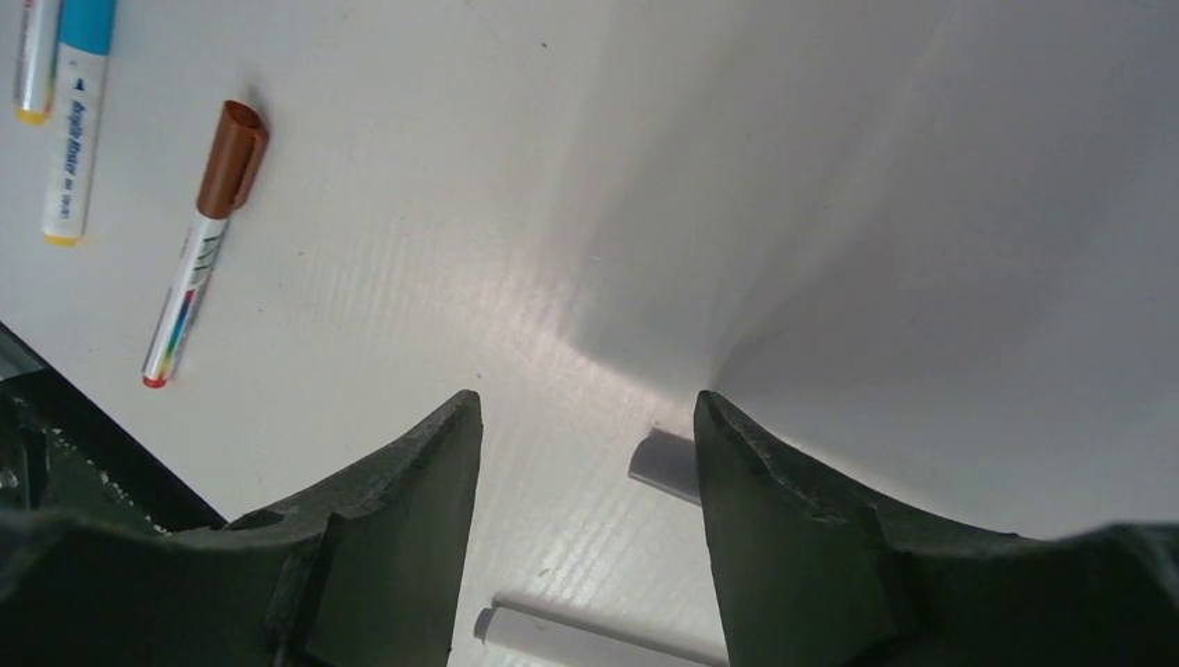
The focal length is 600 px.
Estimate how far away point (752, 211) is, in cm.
13.8
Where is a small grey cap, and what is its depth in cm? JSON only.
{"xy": [665, 464], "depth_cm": 16.5}
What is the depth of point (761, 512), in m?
0.092
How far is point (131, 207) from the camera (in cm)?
24.2
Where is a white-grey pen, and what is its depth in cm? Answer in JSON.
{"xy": [583, 639], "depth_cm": 19.5}
